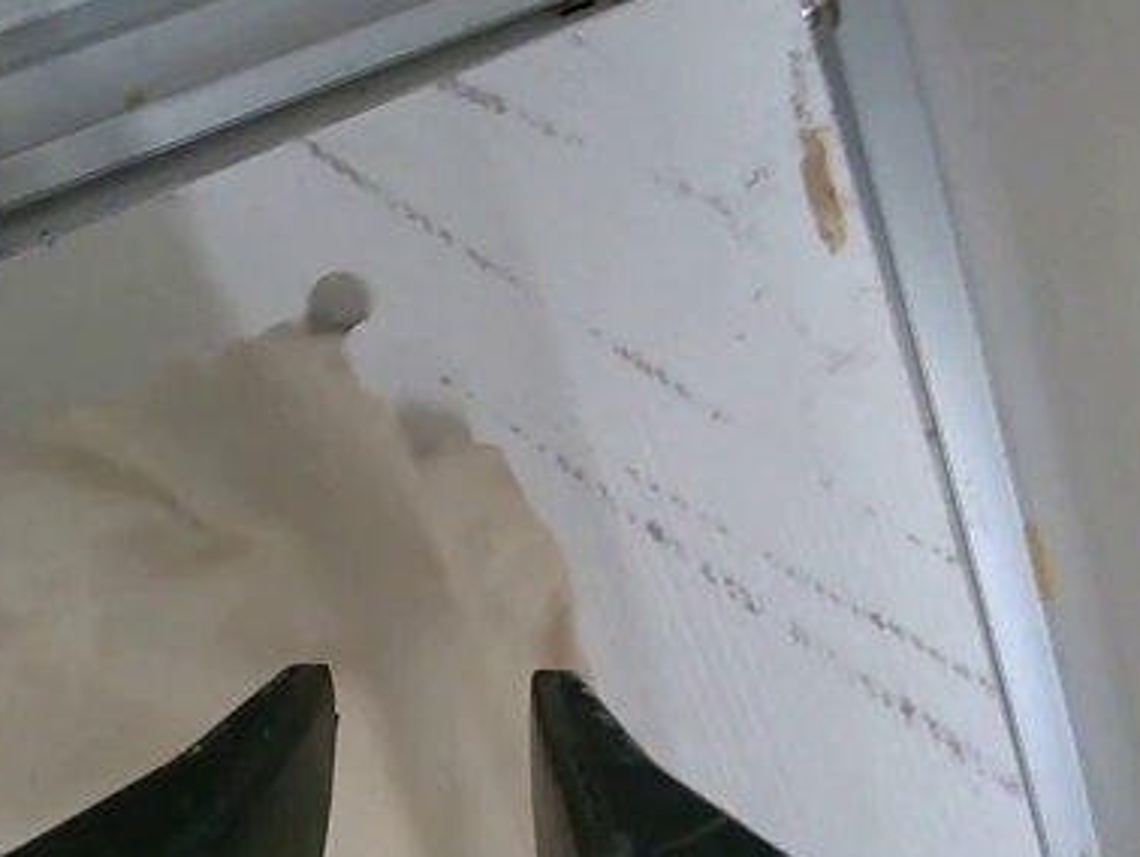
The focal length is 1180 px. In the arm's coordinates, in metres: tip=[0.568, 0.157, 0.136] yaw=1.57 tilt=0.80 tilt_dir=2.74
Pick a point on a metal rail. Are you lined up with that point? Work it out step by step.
Metal rail: at (125, 7)
Going straight down, the gripper lands at: (278, 566)
Offset right in the picture ≈ -0.023 m
Offset up in the picture ≈ 0.114 m
Picture right, in the arm's axes = (cos(yaw), sin(yaw)) = (cos(1.57), sin(1.57)) = (0.001, 1.000)
Picture up, in the arm's axes = (-sin(yaw), cos(yaw)) = (-1.000, 0.001)
Move = offset right × picture right + offset up × picture up = -0.023 × (0.001, 1.000) + 0.114 × (-1.000, 0.001) = (-0.114, -0.023) m
New position = tip + move = (0.568, 0.157) + (-0.114, -0.023) = (0.454, 0.134) m
Distance to move = √((-0.114)² + (-0.023)²) = 0.116 m
Lined up (within 0.02 m)? 0.116 ≥ 0.02, so no
